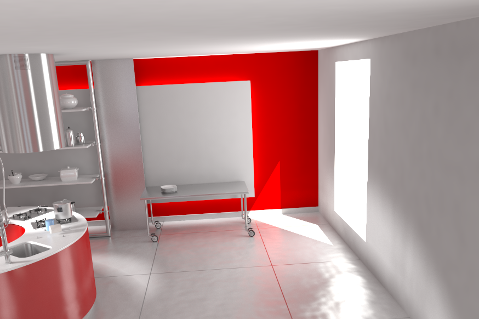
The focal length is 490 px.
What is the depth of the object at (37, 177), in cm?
724.3
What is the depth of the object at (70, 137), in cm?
688.7
